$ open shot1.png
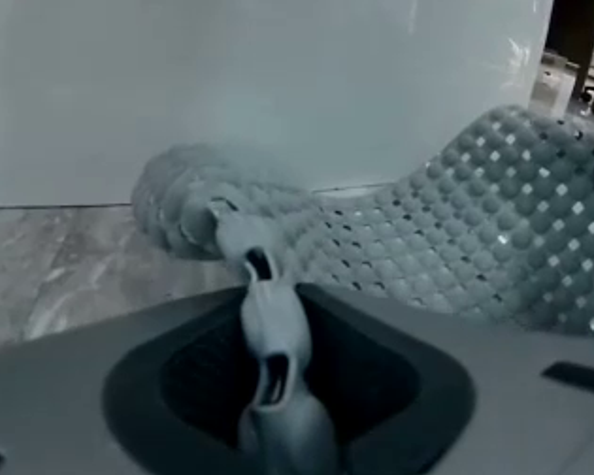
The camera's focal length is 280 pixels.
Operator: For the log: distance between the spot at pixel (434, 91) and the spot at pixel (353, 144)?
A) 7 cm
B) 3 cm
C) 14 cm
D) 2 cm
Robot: C) 14 cm
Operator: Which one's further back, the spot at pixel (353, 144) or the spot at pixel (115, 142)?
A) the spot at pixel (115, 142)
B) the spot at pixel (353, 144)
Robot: B) the spot at pixel (353, 144)
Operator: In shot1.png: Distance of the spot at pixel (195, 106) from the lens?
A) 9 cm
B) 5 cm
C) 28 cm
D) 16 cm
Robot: C) 28 cm
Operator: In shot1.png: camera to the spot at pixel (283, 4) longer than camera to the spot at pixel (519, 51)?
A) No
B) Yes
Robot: A) No
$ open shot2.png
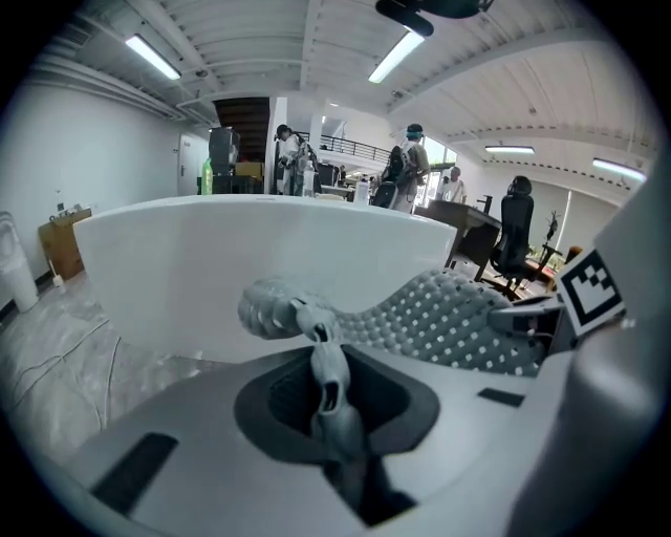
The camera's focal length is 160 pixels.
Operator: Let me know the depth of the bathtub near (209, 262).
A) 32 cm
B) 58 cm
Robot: A) 32 cm
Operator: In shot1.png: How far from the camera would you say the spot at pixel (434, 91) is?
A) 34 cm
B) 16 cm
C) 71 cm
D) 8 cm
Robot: A) 34 cm
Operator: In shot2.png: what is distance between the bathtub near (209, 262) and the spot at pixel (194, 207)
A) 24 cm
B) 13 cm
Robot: B) 13 cm
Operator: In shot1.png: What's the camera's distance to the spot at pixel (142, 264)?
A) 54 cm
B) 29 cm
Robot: B) 29 cm
